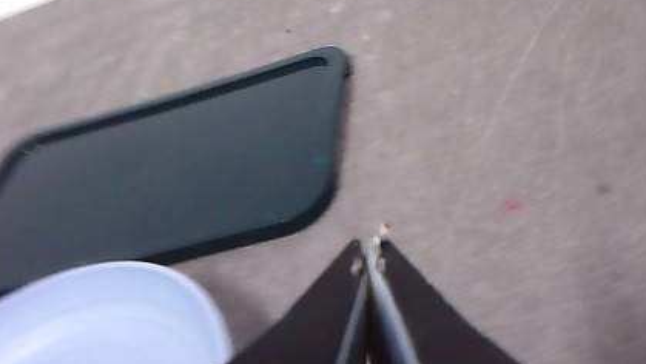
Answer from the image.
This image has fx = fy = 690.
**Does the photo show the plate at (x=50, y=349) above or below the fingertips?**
In the photo, the plate at (x=50, y=349) is below the fingertips.

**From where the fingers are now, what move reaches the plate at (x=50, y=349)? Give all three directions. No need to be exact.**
The fingertips need to go 15 cm left, 15 cm down and 16 cm forward.

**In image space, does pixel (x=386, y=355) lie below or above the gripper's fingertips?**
In the picture, pixel (x=386, y=355) is below the gripper's fingertips.

